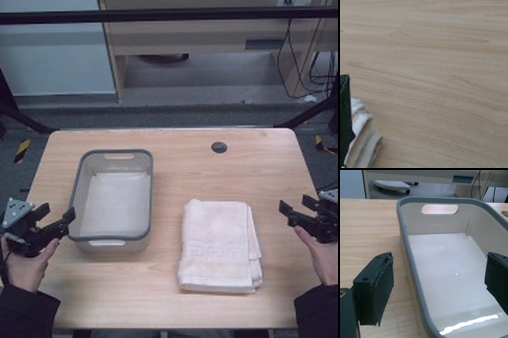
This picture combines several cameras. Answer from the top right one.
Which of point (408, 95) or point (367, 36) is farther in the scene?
point (367, 36)

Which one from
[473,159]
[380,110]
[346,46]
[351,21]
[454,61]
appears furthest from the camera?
[351,21]

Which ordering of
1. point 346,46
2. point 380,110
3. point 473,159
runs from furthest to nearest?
point 346,46
point 380,110
point 473,159

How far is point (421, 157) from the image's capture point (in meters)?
0.229

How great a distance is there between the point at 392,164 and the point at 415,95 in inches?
2.77

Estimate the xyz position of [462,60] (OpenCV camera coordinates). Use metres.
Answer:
(0.038, -0.024, 0.298)

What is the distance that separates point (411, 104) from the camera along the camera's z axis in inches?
10.46

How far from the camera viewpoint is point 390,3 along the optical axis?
0.388m

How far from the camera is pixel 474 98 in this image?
0.263 m

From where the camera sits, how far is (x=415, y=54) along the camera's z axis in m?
0.311

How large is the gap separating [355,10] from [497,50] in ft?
0.652

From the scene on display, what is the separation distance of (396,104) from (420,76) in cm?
4.0

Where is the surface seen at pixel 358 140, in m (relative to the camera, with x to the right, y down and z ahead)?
(-0.045, 0.039, 0.202)

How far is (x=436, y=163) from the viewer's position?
224 millimetres

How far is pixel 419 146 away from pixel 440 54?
110 mm

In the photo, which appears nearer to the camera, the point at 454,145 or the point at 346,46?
the point at 454,145

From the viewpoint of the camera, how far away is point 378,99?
274mm

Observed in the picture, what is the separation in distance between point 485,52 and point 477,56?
10 mm

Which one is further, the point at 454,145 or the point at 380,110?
the point at 380,110

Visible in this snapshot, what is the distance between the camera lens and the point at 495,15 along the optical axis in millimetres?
344

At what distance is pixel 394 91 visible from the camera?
0.279 meters

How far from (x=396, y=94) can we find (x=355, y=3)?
18.5cm

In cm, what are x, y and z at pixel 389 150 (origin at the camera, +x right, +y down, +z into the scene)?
(-2.8, 5.3, 23.6)
